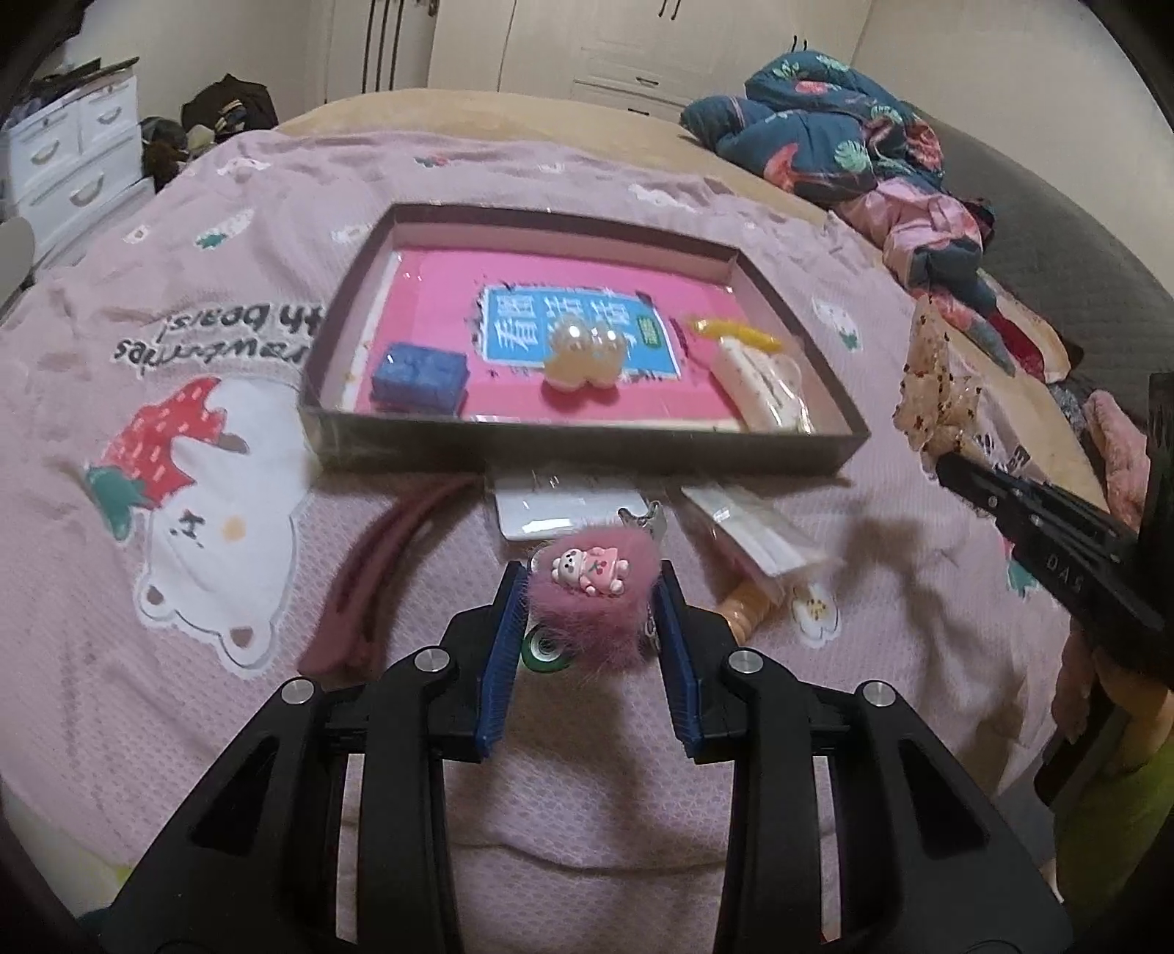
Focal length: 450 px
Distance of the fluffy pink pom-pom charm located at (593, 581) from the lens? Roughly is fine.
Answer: 0.10 meters
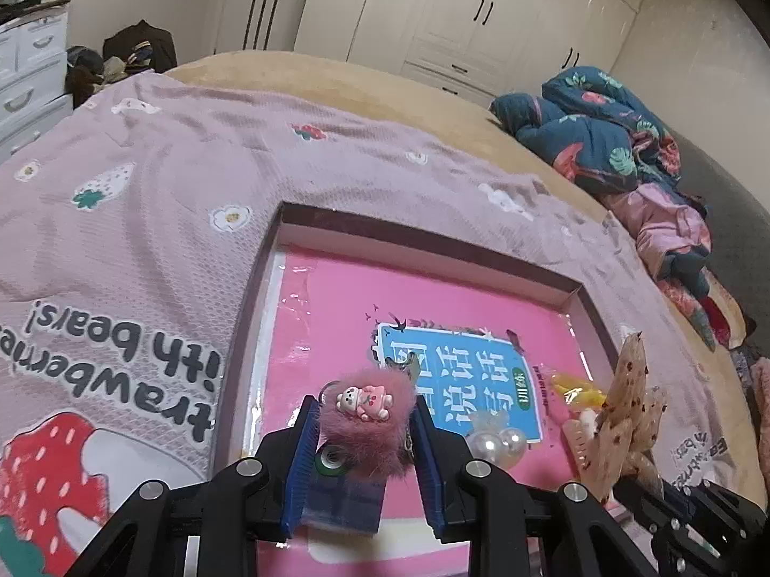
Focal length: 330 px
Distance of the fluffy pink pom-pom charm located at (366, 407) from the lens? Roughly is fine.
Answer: 0.10 meters
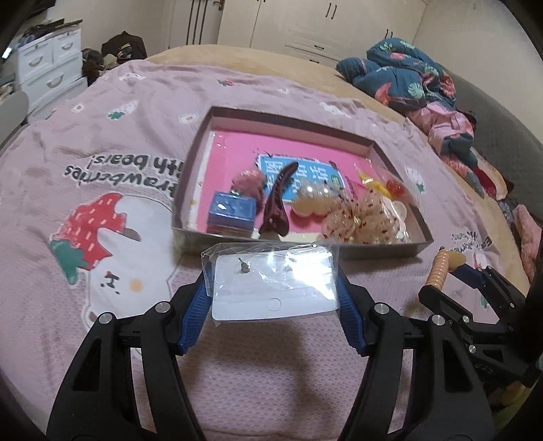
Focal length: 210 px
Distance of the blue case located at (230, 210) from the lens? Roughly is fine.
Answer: 0.18 meters
